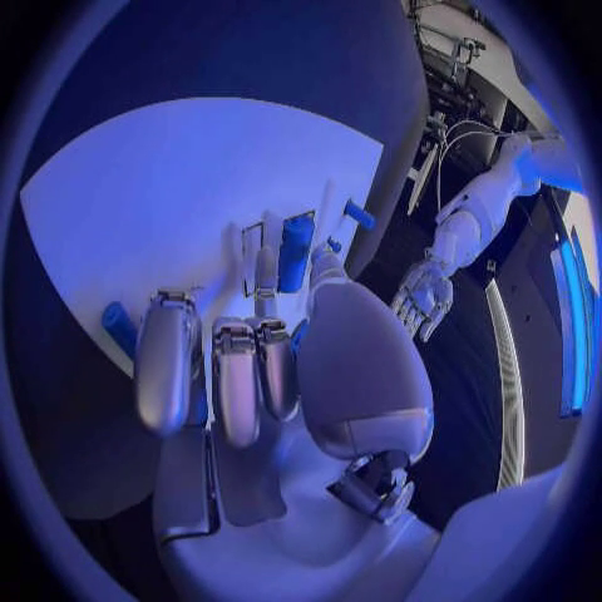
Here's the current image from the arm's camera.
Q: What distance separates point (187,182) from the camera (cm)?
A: 7.2 cm
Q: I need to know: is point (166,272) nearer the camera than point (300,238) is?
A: Yep
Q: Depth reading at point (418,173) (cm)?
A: 108.1 cm
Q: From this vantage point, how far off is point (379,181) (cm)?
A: 29.4 cm
